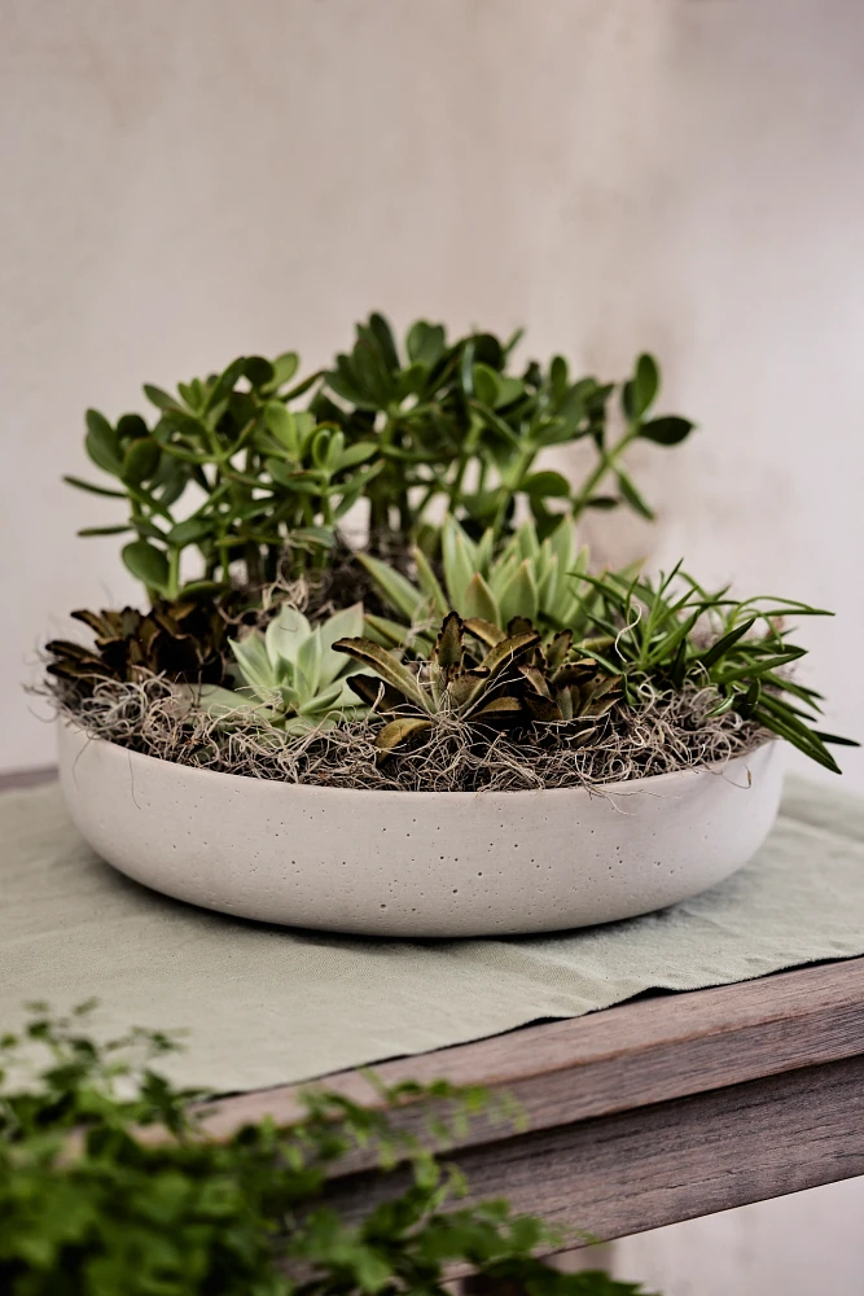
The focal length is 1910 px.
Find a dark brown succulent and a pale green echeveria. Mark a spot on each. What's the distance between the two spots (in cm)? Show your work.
Dark brown succulent: pixel (483, 682), depth ≈ 94.5 cm
Pale green echeveria: pixel (490, 581), depth ≈ 111.0 cm
Gap across the image ≈ 5.6 cm
Depth gap = 111.0 − 94.5 = 16.5 cm
Total distance = √(gap across the image² + depth gap²) = √(5.6² + 16.5²) = 17.4 cm
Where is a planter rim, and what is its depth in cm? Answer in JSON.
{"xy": [442, 795], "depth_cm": 92.1}
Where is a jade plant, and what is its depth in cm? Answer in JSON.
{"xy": [355, 445], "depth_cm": 121.1}
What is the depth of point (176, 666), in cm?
104.8
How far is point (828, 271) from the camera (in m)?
1.530
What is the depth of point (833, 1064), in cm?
93.4
